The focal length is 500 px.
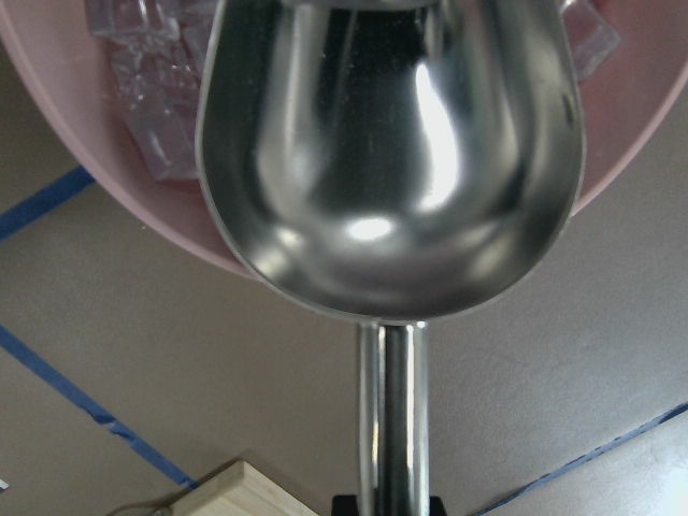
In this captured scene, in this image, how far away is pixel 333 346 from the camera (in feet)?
1.009

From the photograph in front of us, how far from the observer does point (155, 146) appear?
15.3 cm

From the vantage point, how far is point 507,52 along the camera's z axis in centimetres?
13.3

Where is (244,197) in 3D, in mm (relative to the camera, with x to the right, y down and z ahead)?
(-26, -15, 128)

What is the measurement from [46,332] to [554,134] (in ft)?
0.865

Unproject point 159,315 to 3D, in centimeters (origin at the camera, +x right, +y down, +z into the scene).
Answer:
(-10.2, 3.3, 27.4)

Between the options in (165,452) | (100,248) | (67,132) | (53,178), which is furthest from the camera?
(165,452)

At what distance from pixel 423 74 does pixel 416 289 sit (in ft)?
0.191

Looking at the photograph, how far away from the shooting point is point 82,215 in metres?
0.239

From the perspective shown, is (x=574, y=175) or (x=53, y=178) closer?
(x=574, y=175)

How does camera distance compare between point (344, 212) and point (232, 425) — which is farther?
point (232, 425)

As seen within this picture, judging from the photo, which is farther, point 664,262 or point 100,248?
point 664,262

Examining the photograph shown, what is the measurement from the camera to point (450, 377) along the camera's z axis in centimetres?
34.0

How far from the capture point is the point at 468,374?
1.121 feet

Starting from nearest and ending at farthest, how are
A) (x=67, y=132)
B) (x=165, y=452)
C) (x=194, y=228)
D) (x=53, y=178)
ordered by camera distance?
(x=67, y=132), (x=194, y=228), (x=53, y=178), (x=165, y=452)

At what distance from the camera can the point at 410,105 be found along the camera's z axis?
133 millimetres

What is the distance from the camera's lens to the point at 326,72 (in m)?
0.132

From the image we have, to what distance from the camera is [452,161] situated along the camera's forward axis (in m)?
0.133

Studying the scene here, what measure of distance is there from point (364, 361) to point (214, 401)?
22.5 centimetres

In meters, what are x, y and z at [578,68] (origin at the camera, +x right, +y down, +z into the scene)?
(0.083, -0.067, 0.177)

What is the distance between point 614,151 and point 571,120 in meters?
0.041

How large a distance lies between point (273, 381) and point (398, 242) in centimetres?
20.9

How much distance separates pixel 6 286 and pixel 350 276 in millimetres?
212
